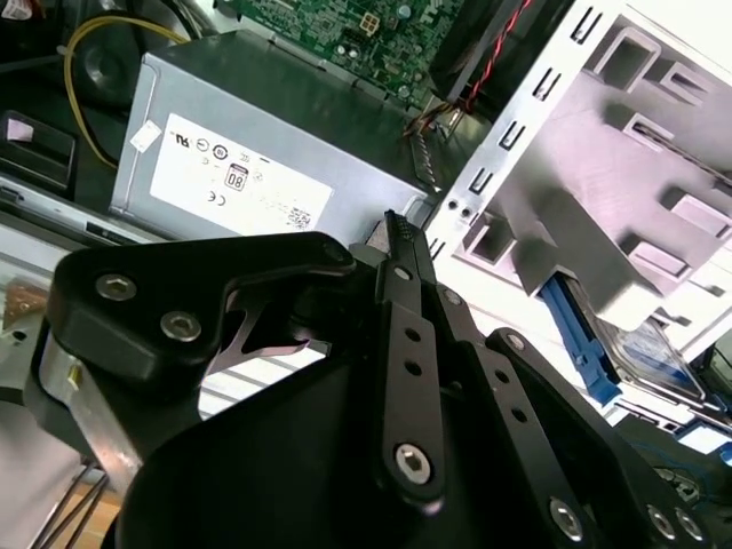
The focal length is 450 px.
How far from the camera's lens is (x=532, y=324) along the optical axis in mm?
445

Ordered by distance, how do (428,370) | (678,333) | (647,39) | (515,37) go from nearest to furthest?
(428,370), (515,37), (647,39), (678,333)

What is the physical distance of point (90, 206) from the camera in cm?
21.6

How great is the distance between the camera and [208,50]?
0.23 m

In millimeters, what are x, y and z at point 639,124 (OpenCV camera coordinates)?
(191, -103, 312)

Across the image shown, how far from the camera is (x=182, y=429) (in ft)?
0.23

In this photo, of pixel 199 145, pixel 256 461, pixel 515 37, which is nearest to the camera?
pixel 256 461

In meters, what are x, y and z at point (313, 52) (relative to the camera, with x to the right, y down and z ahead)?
(-0.035, -0.151, 0.309)

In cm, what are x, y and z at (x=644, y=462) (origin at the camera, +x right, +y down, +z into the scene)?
(5.5, 3.8, 8.9)

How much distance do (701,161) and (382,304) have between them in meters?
0.36

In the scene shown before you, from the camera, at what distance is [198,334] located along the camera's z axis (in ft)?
0.24

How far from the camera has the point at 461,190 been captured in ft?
0.64

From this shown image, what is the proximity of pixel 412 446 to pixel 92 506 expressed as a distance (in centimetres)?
56.0

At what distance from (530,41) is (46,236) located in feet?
0.76

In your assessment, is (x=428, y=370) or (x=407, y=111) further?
(x=407, y=111)

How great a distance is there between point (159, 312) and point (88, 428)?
0.02 meters

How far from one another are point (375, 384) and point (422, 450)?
0.01m

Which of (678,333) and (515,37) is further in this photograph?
(678,333)

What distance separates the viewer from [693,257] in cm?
38.9

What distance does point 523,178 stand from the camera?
1.188 feet

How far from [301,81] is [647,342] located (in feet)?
0.99

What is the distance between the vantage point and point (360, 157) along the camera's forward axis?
0.20 m
